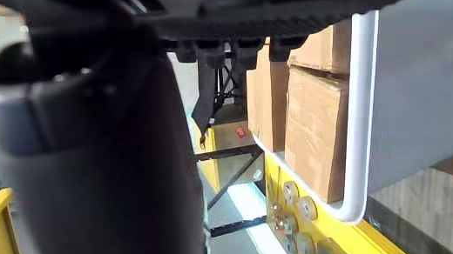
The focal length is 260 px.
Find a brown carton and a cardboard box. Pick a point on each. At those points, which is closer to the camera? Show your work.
Brown carton: at (263, 110), depth ≈ 60.2 cm
Cardboard box: at (317, 97), depth ≈ 43.1 cm
Depths: 43.1 < 60.2
Closer to the camera: cardboard box
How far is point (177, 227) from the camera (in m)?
0.069
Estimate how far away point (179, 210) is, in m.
0.069
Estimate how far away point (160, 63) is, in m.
0.067
